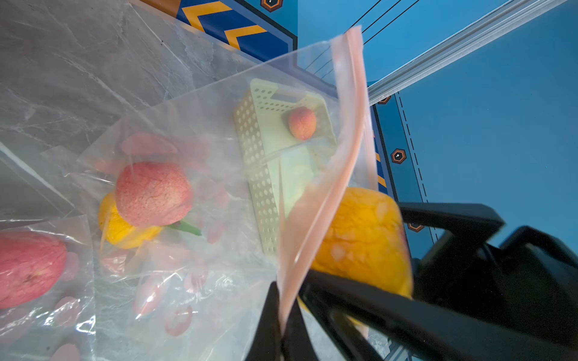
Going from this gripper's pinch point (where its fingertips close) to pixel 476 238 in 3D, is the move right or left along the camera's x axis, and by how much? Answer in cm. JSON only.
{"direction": "right", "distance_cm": 10.4}

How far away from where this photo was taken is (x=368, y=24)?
464 mm

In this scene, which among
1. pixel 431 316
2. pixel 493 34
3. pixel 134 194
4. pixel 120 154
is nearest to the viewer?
pixel 431 316

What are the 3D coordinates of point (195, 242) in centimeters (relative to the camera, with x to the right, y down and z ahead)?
(-13.0, 9.1, 30.0)

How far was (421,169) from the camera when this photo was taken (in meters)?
0.59

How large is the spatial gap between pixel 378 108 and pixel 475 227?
68.1 centimetres

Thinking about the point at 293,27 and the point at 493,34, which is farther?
the point at 493,34

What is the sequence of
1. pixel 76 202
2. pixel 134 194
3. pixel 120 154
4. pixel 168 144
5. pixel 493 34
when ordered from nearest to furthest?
pixel 134 194 < pixel 76 202 < pixel 120 154 < pixel 168 144 < pixel 493 34

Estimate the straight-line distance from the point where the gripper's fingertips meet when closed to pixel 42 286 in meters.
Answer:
0.23

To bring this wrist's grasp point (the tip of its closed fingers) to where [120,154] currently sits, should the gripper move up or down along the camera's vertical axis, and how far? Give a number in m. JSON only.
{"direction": "up", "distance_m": 0.078}

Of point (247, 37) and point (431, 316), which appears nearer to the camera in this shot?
point (431, 316)

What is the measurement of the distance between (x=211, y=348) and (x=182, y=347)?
0.04 metres

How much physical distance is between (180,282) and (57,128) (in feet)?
0.75

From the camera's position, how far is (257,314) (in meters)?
0.34

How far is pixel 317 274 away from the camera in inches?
3.29

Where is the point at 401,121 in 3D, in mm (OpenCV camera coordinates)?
(377, -166, 643)

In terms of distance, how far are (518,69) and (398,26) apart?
284mm

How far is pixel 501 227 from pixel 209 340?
34.0 cm

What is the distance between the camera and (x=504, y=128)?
47.4cm

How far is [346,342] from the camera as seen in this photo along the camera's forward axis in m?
0.08

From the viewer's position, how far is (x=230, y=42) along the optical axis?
17.96 inches

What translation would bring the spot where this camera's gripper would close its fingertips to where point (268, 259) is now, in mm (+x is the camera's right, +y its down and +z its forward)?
(-26, 92, 277)

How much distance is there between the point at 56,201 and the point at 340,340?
0.31 m

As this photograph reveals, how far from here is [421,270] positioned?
127mm

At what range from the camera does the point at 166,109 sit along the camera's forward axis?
0.32 meters

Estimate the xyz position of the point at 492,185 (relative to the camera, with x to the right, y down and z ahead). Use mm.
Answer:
(502, 20, 484)

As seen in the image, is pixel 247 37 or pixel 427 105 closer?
pixel 247 37
